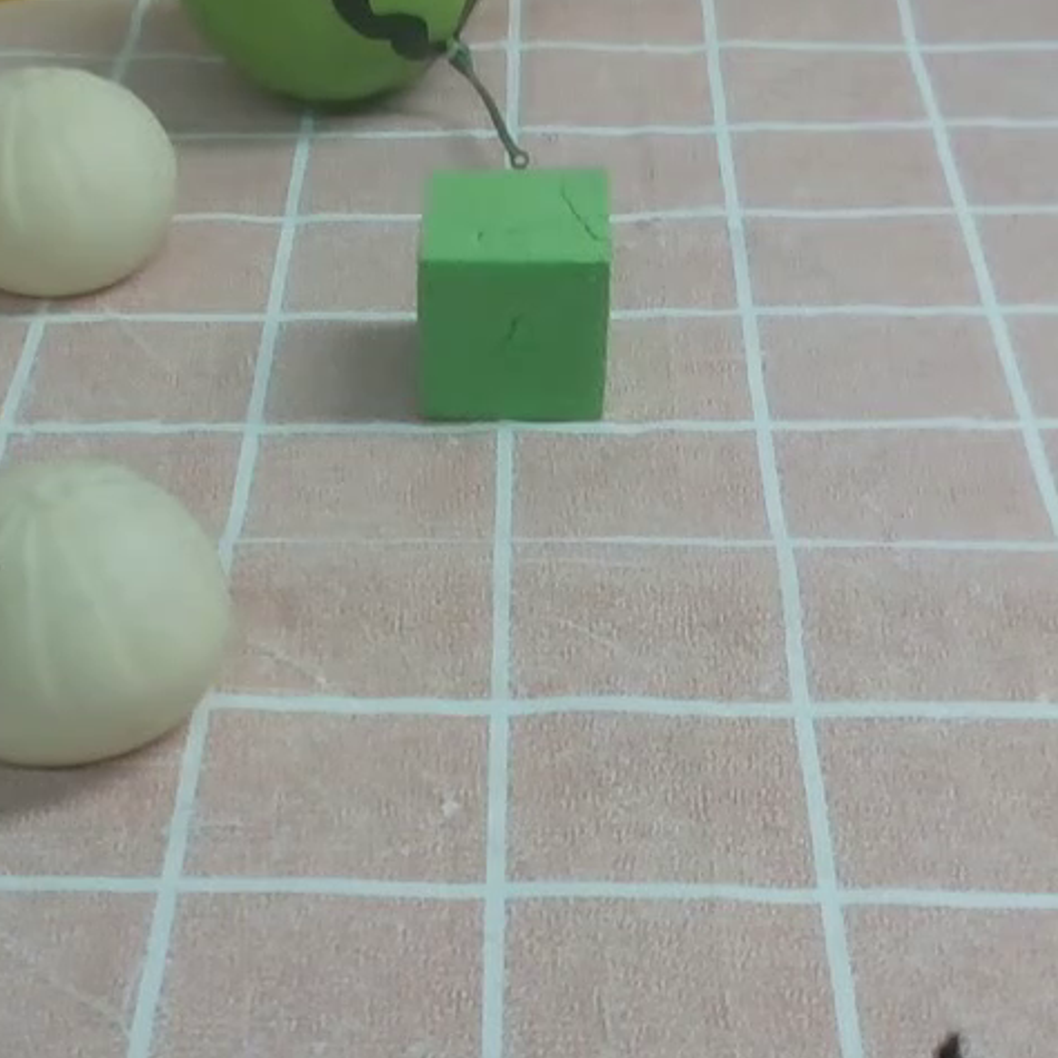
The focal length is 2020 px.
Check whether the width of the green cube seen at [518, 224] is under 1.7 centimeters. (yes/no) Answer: no
